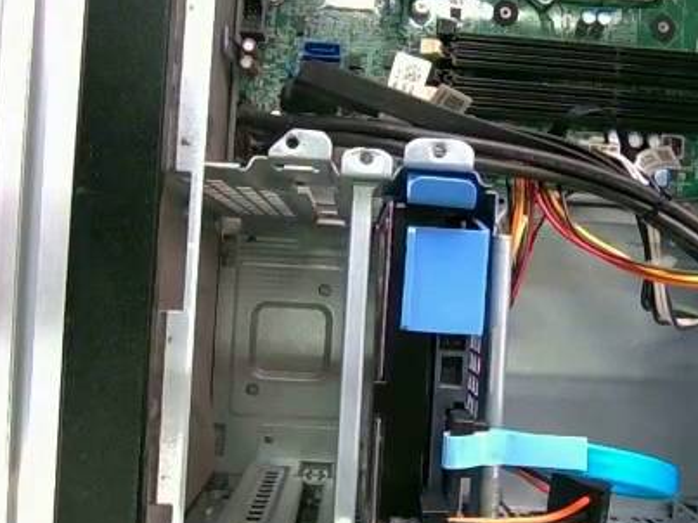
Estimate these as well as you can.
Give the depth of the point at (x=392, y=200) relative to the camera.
approximately 17.8 cm
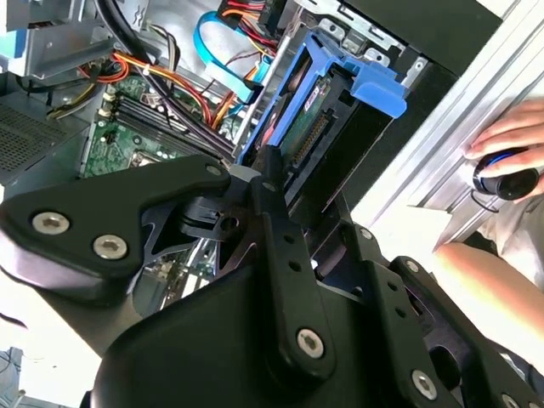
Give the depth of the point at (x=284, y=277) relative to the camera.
approximately 7.8 cm
